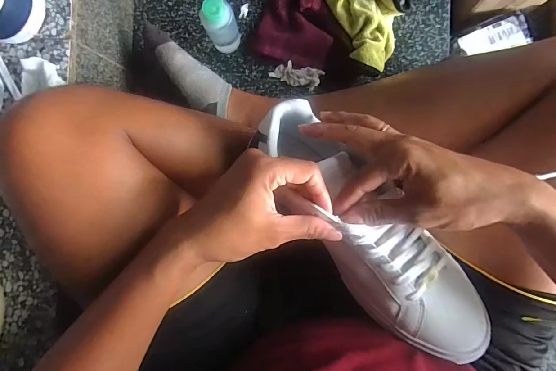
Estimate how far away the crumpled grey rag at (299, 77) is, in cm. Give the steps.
Endpoints: (275, 68), (320, 82)
Actual size ≈ 7.4 cm
Size in pixels = sqrt((320 - 275)^2 + (82 - 68)^2) = 47 px
Focal length ≈ 360 px
Depth = focal length * actual size / size in pixels = 360 * 7.4 / 47 = 56.7 cm
